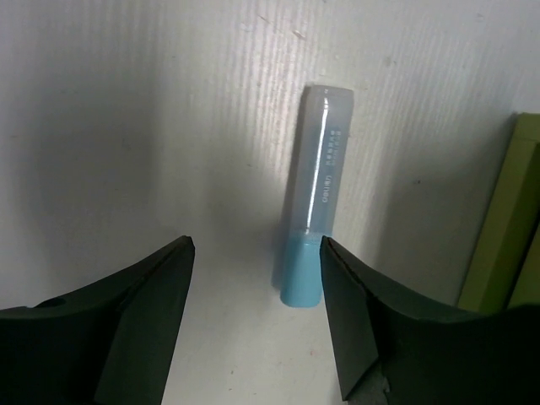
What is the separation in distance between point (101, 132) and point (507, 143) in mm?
225

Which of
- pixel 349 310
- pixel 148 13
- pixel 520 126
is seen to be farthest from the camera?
pixel 520 126

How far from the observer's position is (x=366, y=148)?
0.590 feet

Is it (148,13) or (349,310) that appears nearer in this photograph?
(349,310)

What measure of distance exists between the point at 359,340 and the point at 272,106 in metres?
0.116

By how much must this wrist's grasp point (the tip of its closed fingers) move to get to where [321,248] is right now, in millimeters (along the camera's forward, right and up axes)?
(7, 31, -3)

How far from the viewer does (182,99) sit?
153 millimetres

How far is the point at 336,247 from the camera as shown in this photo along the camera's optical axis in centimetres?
12.9

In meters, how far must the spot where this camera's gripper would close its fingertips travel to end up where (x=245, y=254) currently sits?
0.037

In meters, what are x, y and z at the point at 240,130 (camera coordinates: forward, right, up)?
(0.163, -0.015, 0.038)

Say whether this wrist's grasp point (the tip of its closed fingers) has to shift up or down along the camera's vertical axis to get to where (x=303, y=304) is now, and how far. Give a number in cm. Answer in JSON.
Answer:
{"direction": "down", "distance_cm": 3.7}

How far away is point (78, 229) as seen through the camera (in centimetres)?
16.2

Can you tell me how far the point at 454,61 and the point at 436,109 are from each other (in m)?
0.026

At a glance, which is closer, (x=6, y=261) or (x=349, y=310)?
(x=349, y=310)

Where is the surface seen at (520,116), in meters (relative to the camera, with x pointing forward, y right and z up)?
(0.190, 0.145, 0.053)

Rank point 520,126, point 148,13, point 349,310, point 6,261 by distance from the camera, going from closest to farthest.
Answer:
point 349,310 → point 148,13 → point 6,261 → point 520,126

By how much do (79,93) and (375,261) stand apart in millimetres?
182

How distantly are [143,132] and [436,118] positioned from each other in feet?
0.510

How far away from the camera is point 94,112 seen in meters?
0.147

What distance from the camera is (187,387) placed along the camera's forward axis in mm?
206

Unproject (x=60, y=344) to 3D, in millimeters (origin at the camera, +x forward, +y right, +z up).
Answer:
(55, -36, -23)

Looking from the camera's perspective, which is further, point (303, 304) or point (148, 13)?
point (303, 304)

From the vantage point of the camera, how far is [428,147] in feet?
0.613

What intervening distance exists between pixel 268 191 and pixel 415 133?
0.289ft

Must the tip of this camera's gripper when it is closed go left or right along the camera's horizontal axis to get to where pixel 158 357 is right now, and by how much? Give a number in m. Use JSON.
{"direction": "left", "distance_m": 0.029}

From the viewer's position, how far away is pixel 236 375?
21.1 centimetres

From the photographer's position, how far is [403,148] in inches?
7.25
